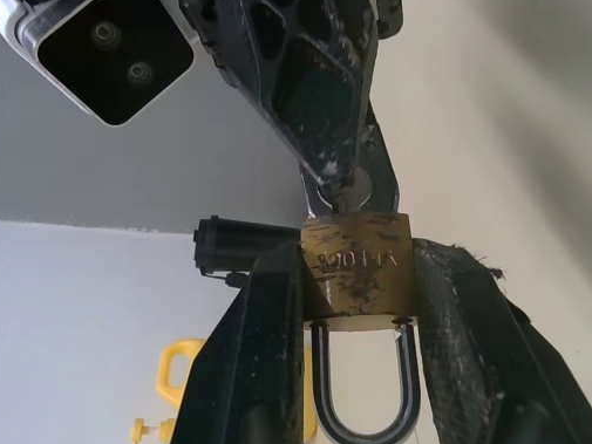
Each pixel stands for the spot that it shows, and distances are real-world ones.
Input: what is distance between point [311, 149] and point [263, 28]
Output: 0.024 m.
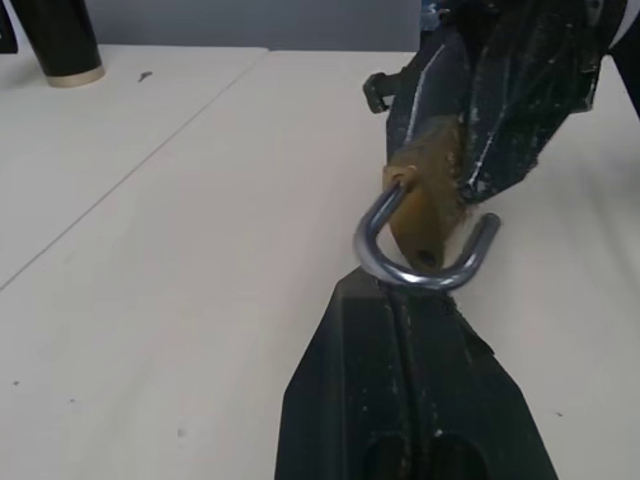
Input: what is distance between point [577, 236] and point [560, 211]
Output: 0.024 m.
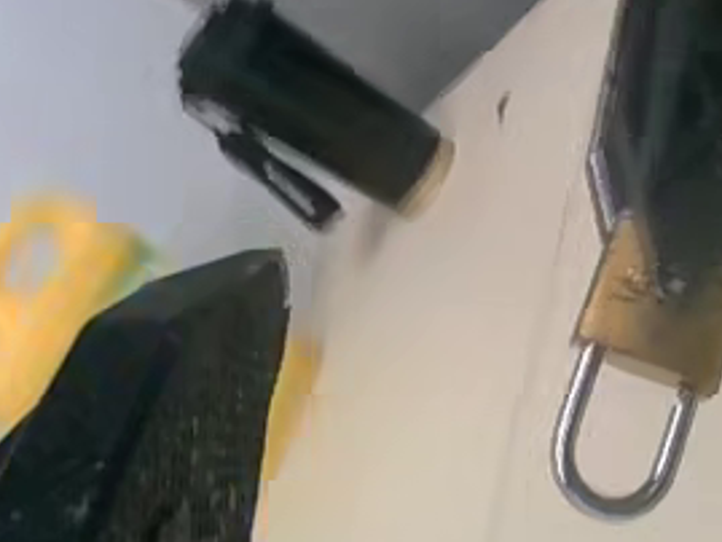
Input: what is distance between point [20, 486] and point [95, 374]
Output: 0.010 m.
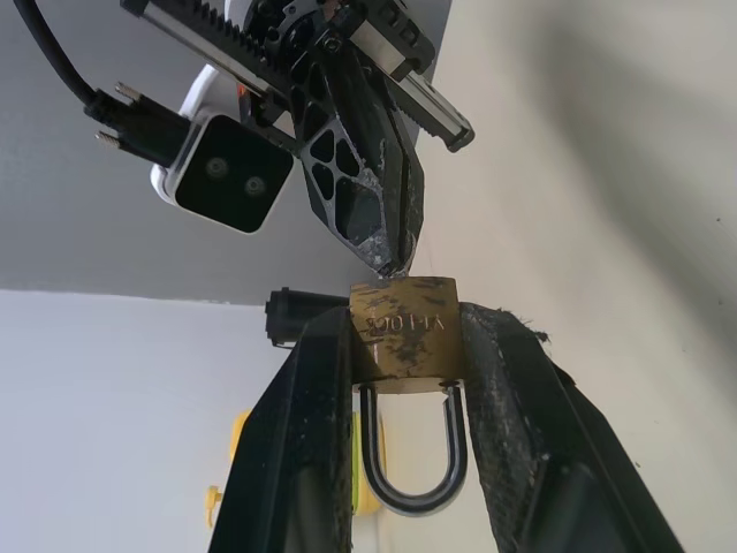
Input: what is distance between point [410, 233] and point [571, 417]
Output: 0.060 m.
